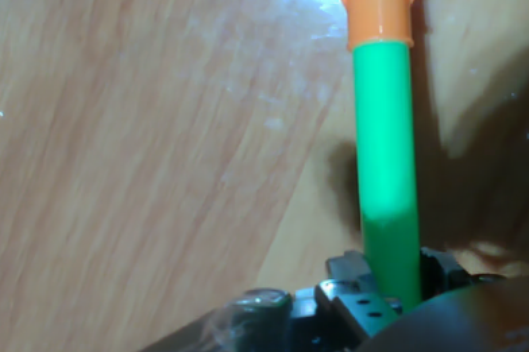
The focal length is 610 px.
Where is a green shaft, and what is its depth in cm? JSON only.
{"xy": [383, 74], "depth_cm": 18.5}
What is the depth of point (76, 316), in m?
0.316
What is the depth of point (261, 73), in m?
0.265
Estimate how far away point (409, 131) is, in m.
0.186
